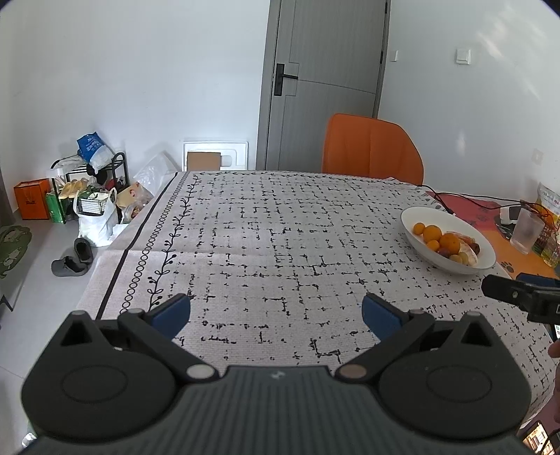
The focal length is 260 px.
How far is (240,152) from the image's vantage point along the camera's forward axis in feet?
5.83

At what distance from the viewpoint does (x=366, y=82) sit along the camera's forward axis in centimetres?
160.4

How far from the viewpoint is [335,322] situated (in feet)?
0.89

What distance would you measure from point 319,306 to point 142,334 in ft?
0.80

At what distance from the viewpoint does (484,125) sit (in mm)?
804

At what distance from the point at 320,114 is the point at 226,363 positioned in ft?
5.96

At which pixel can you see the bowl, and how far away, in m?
[417, 242], 0.370 m

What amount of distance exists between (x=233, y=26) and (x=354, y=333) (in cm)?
185.1

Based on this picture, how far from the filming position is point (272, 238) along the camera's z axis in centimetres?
40.0

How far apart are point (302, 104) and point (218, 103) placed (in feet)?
1.90

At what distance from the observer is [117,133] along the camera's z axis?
1.56 meters

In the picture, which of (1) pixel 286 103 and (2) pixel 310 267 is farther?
(1) pixel 286 103

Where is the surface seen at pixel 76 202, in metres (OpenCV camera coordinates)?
(-1.349, -0.213, 1.356)

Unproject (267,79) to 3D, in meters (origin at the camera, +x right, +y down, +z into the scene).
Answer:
(-0.071, -1.033, 1.533)

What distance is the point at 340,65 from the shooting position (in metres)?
1.52

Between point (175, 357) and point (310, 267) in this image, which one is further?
point (310, 267)

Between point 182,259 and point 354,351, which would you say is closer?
point 354,351

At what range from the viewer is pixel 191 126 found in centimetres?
164.5

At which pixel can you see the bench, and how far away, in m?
(266, 245), 0.385 m
